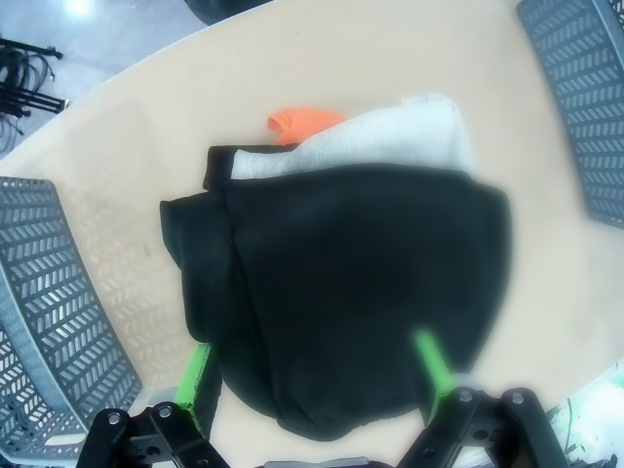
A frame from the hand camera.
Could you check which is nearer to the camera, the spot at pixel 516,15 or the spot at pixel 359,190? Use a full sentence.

For the spot at pixel 516,15 versus the spot at pixel 359,190, closer to the camera is the spot at pixel 359,190.

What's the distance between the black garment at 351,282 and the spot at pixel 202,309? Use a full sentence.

The distance separating the black garment at 351,282 and the spot at pixel 202,309 is roughly 2.4 in.

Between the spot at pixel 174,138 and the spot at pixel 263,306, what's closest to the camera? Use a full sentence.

Between the spot at pixel 174,138 and the spot at pixel 263,306, the one that comes first in depth is the spot at pixel 263,306.

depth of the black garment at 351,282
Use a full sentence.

The camera sees the black garment at 351,282 at a depth of 5.6 in.

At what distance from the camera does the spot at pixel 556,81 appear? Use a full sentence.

The spot at pixel 556,81 has a depth from the camera of 11.6 in.

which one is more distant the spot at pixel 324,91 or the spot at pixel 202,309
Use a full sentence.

Of the spot at pixel 324,91 and the spot at pixel 202,309, the more distant from the viewpoint is the spot at pixel 324,91.

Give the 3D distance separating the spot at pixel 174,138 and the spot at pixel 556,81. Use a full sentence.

The spot at pixel 174,138 and the spot at pixel 556,81 sit about 16.2 in from each other.

